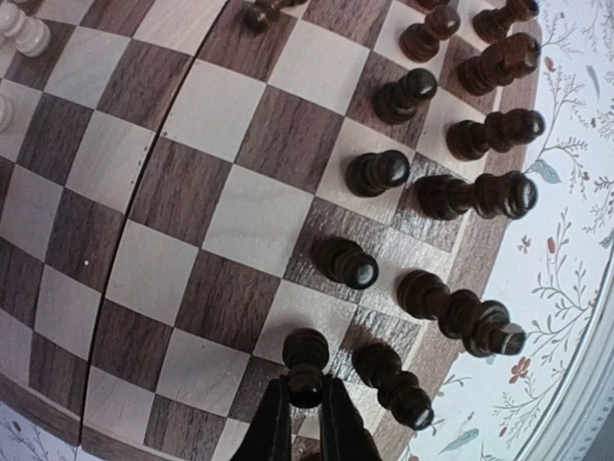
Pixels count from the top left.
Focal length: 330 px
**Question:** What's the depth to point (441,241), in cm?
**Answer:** Depth: 12.0 cm.

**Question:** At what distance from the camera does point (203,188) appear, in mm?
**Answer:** 106 mm.

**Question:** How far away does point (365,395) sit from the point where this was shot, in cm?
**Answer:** 11.9 cm from the camera.

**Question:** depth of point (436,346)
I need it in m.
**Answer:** Estimated at 0.123 m.

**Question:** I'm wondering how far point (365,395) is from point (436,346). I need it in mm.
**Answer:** That's roughly 36 mm.

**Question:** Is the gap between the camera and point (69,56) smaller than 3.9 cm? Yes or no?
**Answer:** No

